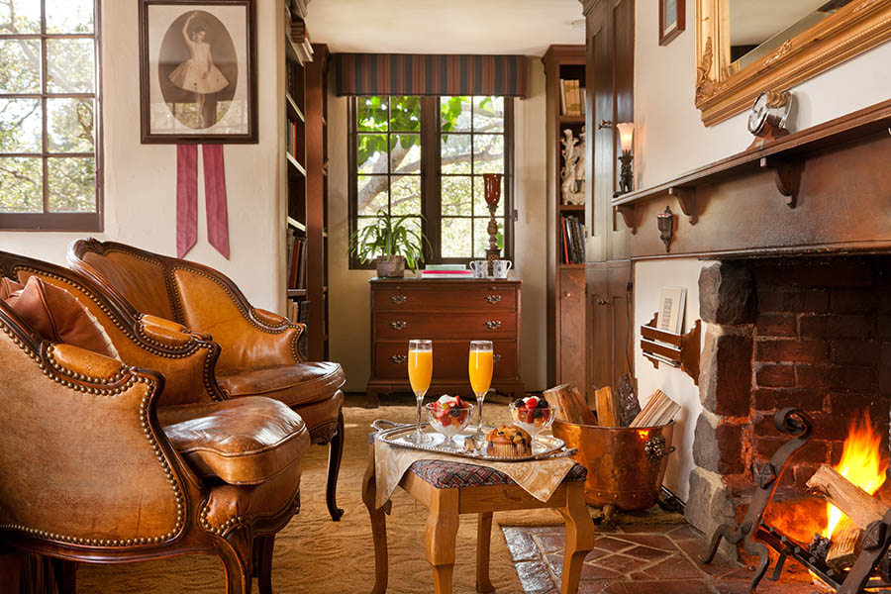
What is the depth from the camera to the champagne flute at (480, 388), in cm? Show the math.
Edges: (480, 340), (480, 447)
Real size parallel to the image plane ≈ 29.2 cm
Apparent size = 447 - 340 = 107 px
Focal length ≈ 760 px
Depth = focal length * real size / apparent size = 760 * 29.2 / 107 = 207.4 cm
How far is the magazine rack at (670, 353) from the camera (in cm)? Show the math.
Edges: (697, 319), (697, 385)
Real size parallel to the image plane ≈ 24.7 cm
Apparent size = 385 - 319 = 66 px
Depth = focal length * real size / apparent size = 760 * 24.7 / 66 = 284.4 cm
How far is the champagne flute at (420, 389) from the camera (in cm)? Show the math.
Edges: (420, 339), (420, 444)
Real size parallel to the image plane ≈ 28.1 cm
Apparent size = 444 - 339 = 105 px
Depth = focal length * real size / apparent size = 760 * 28.1 / 105 = 203.4 cm
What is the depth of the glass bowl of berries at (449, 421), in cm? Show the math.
Edges: (426, 404), (455, 444)
Real size parallel to the image plane ≈ 12.4 cm
Apparent size = sqrt((455 - 426)^2 + (444 - 404)^2) = 49 px
Depth = focal length * real size / apparent size = 760 * 12.4 / 49 = 192.3 cm
